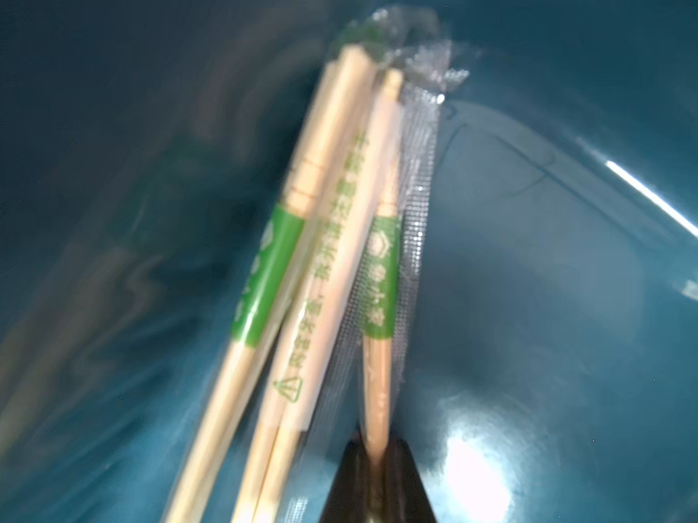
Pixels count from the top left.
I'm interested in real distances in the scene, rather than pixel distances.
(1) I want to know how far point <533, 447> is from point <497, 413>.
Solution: 14 mm
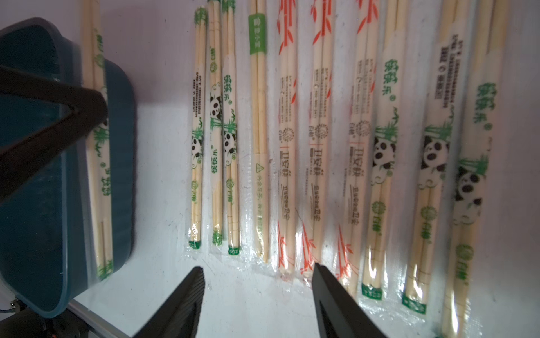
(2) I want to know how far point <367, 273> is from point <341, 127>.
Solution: 93 mm
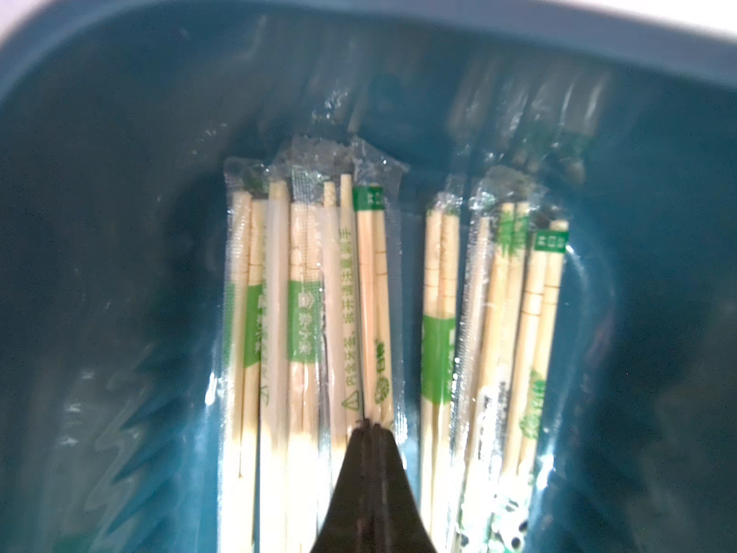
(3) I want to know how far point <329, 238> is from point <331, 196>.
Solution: 12 mm
